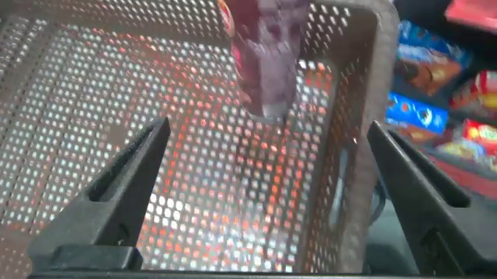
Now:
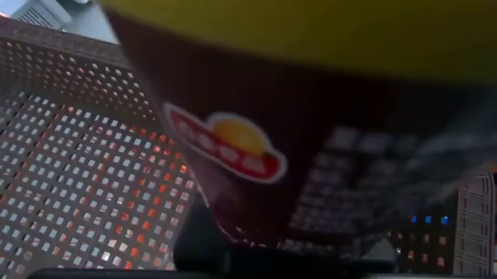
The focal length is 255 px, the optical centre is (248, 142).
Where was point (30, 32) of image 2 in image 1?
out of view
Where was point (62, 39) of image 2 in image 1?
out of view
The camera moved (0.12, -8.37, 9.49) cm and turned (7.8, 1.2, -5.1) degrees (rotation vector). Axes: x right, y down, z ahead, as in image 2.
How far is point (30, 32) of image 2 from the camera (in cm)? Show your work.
In image 1: out of view, so can't triangulate
Depth: about 21.5 cm
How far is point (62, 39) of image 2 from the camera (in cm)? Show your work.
In image 1: out of view, so can't triangulate
Depth: about 21.0 cm
